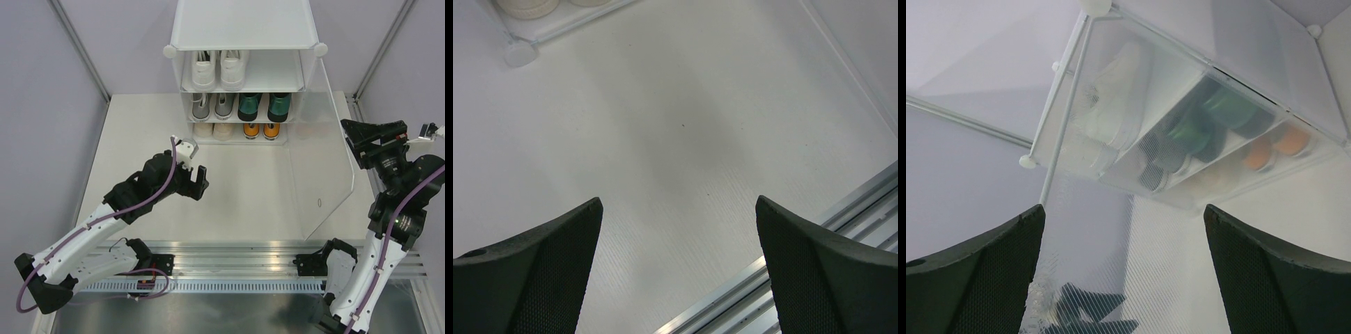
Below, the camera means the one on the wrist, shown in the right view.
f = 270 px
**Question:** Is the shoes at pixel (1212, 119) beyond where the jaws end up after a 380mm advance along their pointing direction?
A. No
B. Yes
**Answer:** A.

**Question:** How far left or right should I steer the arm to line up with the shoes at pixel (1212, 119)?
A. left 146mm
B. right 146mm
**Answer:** B.

